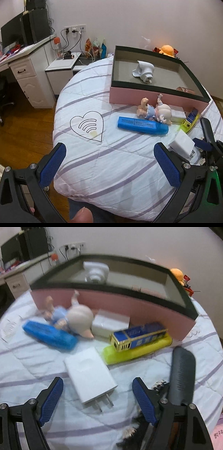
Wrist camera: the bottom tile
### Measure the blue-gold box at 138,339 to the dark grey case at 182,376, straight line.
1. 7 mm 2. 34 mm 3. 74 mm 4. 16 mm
3

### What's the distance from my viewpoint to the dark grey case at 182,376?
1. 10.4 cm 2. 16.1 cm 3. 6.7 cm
1

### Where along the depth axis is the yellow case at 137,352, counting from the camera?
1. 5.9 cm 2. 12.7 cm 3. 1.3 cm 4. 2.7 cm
2

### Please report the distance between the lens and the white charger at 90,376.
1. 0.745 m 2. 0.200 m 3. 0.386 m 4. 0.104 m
4

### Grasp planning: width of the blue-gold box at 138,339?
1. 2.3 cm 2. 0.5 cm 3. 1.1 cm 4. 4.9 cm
1

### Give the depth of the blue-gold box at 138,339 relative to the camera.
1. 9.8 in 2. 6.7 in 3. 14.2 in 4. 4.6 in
4

